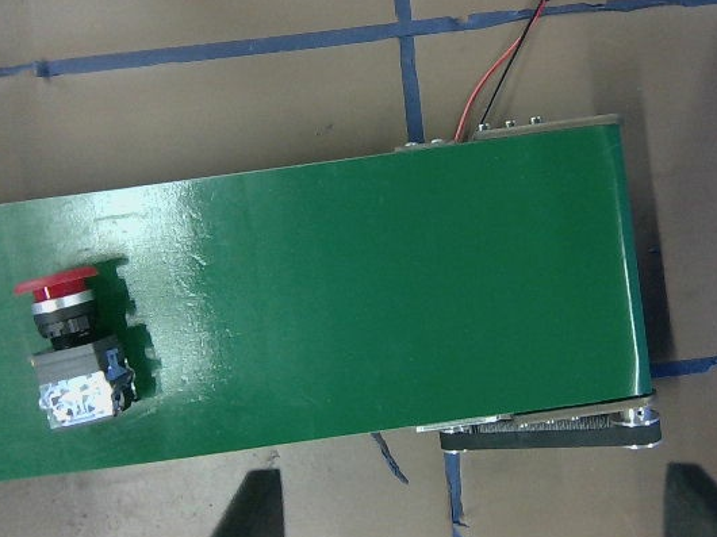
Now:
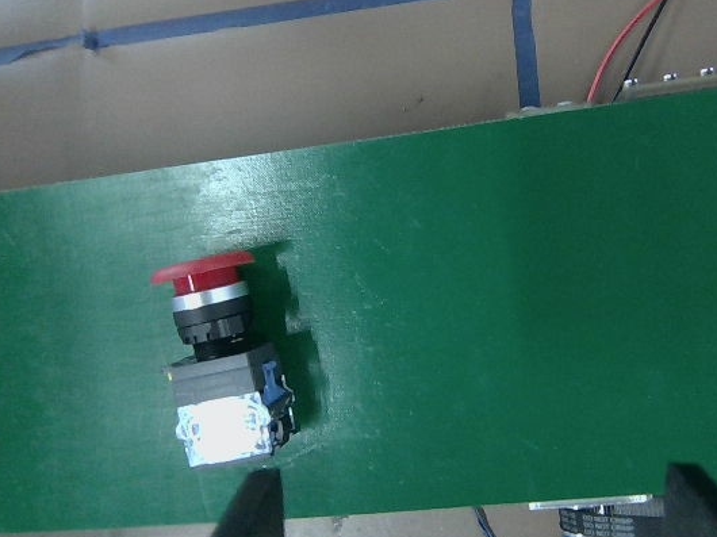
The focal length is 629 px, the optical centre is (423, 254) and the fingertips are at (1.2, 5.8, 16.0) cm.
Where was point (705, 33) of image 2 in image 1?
[544, 80]
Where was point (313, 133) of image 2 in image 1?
[237, 154]
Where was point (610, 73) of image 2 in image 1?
[475, 110]
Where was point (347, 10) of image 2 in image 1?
[267, 51]
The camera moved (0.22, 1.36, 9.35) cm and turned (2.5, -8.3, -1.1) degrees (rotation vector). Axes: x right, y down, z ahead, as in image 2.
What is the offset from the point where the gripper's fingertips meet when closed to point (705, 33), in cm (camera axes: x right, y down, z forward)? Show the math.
Match in image 1: (544, 80)
Lens distortion: small
With the camera's turn undone = (544, 80) rotated by (-2.5, 8.3, 1.1) degrees = (643, 106)
Disparity in y = 106 - 33 = 73 px
Pixels from centre = 106 - 254 = -148 px
Depth = (focal length · move down - pixels from centre · move ahead) / disparity = (629 · 1.36 - (-148) · 9.35) / 73 = (855.44 - (-1383.8)) / 73 = 2239.24 / 73 = 30.7 cm
Right of the camera = (x - centre x) · depth / focal length = (705 - 423) · 30.7 / 629 = 13.8 cm
Down from the camera = (y - centre y) · depth / focal length = (33 - 254) · 30.7 / 629 = -10.8 cm
From the fingertips = (right, down, depth) - fingertips = (13.8, -10.8, 30.7) - (1.2, 5.8, 16.0) = (12.6, -16.6, 14.7) cm
Would closing now pinch that exact spot? no
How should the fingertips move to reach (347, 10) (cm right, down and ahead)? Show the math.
Match in image 1: (267, 51)
Lens distortion: small
With the camera's turn undone = (267, 51) rotated by (-2.5, 8.3, 1.1) degrees = (366, 83)
Disparity in y = 83 - 10 = 73 px
Pixels from centre = 83 - 254 = -171 px
Depth = (focal length · move down - pixels from centre · move ahead) / disparity = (629 · 1.36 - (-171) · 9.35) / 73 = (855.44 - (-1598.85)) / 73 = 2454.29 / 73 = 33.6 cm
Right of the camera = (x - centre x) · depth / focal length = (347 - 423) · 33.6 / 629 = -4.1 cm
Down from the camera = (y - centre y) · depth / focal length = (10 - 254) · 33.6 / 629 = -13.0 cm
From the fingertips = (right, down, depth) - fingertips = (-4.1, -13.0, 33.6) - (1.2, 5.8, 16.0) = (-5.3, -18.8, 17.6) cm
Would closing now pinch that exact spot? no
